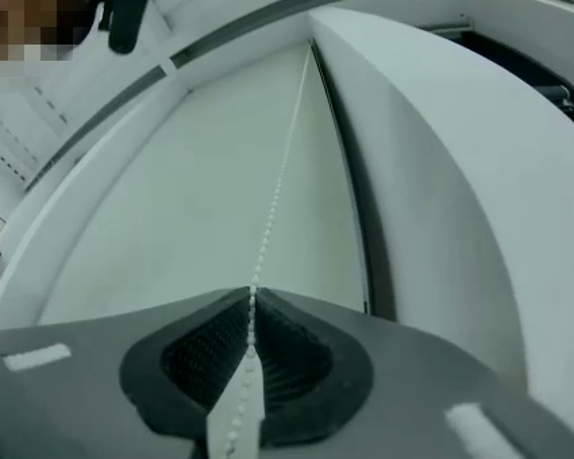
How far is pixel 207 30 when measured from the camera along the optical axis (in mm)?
696

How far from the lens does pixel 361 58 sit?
0.168m

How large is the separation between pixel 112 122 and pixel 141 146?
0.958m

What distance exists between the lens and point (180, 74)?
829 mm

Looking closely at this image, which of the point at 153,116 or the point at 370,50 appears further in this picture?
the point at 153,116

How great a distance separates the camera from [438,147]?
8.7 cm

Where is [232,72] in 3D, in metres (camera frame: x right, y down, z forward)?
(-0.258, -0.796, 0.817)

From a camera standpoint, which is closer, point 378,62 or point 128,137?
point 378,62

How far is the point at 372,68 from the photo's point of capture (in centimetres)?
14.8

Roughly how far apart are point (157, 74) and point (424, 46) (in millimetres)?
1487

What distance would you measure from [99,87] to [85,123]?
391 mm

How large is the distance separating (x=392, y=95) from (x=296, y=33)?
96.2 centimetres

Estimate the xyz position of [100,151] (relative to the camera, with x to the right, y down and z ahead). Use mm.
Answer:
(-636, -244, 489)

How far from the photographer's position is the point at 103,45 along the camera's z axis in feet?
2.363

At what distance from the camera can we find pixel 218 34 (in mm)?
788

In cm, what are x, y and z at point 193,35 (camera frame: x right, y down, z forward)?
(-47.5, -102.8, 71.1)

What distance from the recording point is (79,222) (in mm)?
435

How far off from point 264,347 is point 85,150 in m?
2.343

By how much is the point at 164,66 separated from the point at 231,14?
1.745ft

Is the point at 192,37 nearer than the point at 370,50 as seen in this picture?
No

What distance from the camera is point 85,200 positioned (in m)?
0.454
